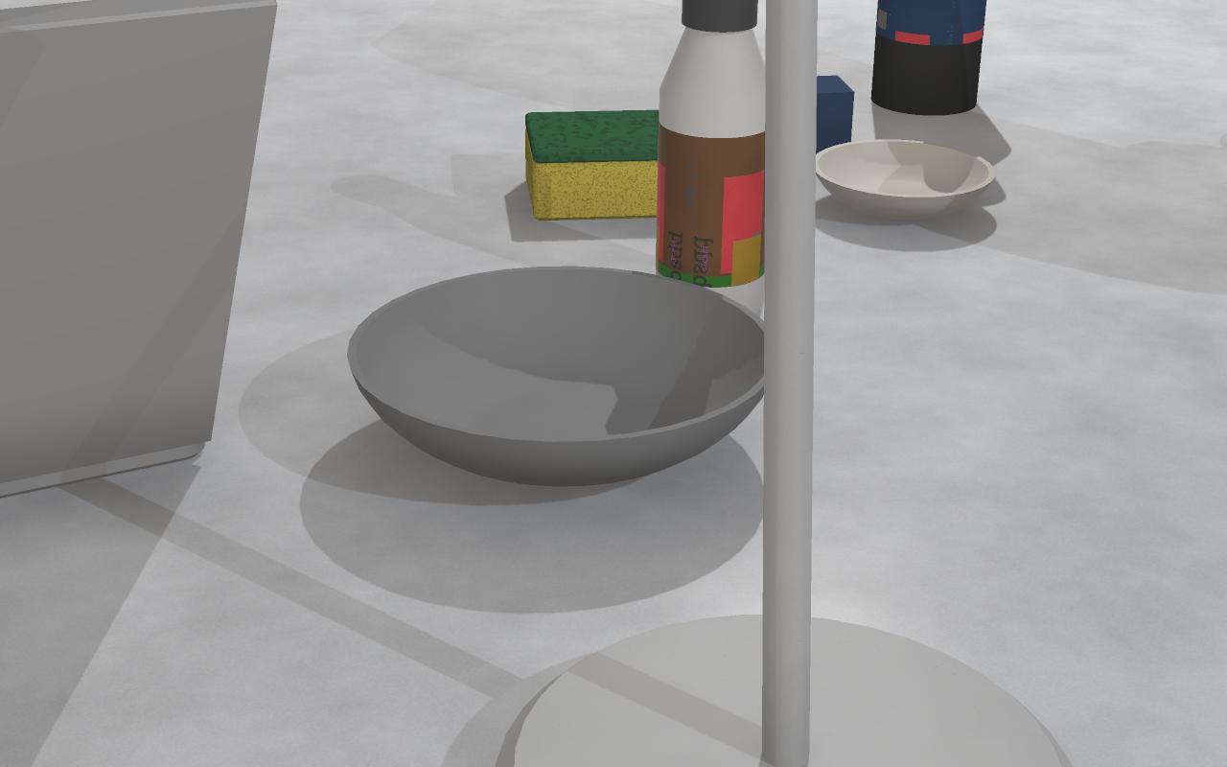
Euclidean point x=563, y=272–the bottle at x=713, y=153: 79 mm
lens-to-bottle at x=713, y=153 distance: 731 mm
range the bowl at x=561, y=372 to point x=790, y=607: 265 mm
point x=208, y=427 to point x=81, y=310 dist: 92 mm
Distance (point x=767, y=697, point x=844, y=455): 207 mm
